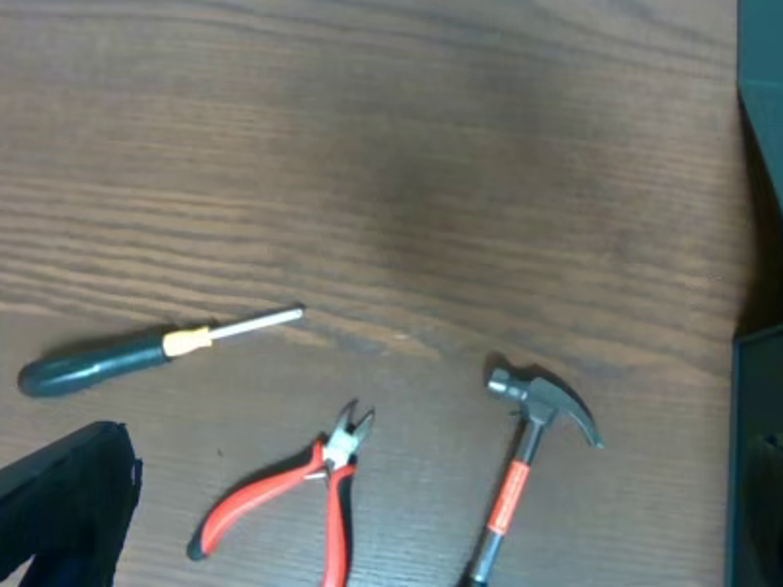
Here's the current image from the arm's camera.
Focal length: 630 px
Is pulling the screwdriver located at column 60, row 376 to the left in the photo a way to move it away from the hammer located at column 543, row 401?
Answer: yes
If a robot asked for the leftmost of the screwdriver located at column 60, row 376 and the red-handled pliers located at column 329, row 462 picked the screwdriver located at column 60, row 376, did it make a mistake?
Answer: no
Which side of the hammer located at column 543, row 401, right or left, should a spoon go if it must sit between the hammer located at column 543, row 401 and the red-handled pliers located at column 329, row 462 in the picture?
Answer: left
